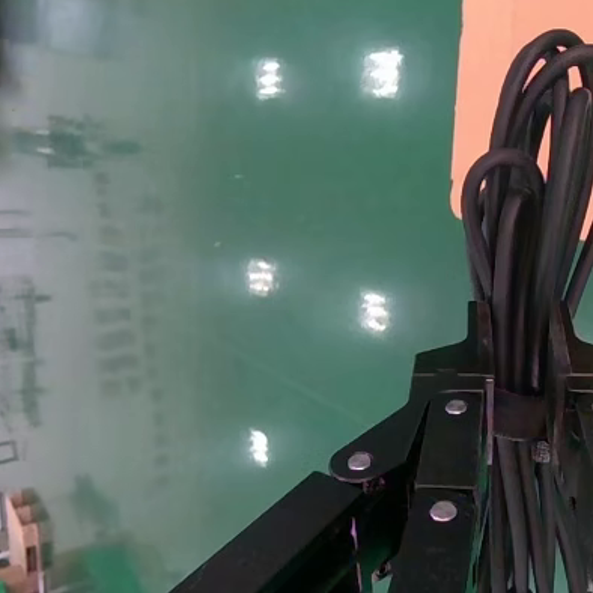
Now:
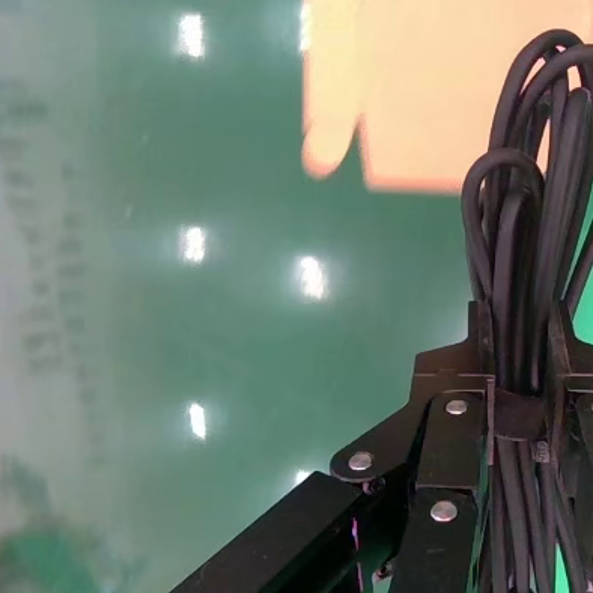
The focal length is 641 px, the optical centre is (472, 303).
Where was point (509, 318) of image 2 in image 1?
on the gripper
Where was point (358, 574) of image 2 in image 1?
on the gripper
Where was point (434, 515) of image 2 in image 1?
on the gripper
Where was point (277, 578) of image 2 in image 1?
on the gripper
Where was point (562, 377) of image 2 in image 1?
on the gripper
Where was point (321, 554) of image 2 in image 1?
on the gripper
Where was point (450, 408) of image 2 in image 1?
on the gripper
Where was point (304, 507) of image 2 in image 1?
on the gripper
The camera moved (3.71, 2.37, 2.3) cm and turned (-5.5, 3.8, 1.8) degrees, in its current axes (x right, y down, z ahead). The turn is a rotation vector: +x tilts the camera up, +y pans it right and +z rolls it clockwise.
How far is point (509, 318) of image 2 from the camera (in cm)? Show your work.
Match in image 1: it moves with the camera, so can't triangulate
Depth ≈ 15.5 cm
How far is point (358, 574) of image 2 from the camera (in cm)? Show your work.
Match in image 1: it moves with the camera, so can't triangulate
Depth ≈ 10.1 cm
